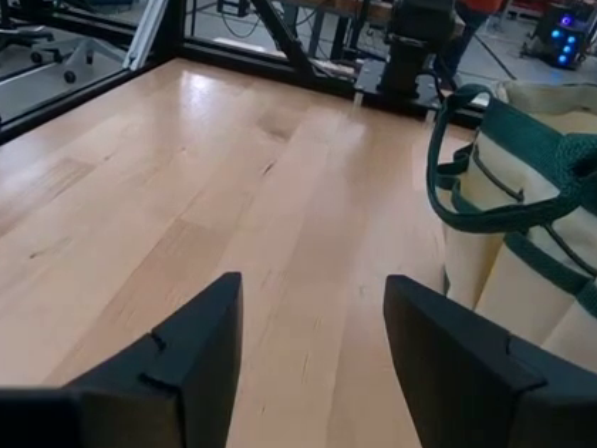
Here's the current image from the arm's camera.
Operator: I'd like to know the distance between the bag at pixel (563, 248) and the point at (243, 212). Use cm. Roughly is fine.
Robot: 24 centimeters.
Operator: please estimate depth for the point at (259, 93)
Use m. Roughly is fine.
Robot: 0.65 meters.
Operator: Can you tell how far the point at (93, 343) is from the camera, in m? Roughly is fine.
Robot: 0.25 meters.
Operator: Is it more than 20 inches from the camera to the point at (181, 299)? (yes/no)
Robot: No.
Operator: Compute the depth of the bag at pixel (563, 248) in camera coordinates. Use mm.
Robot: 199 millimeters.
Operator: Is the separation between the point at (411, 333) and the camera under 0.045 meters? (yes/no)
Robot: No.
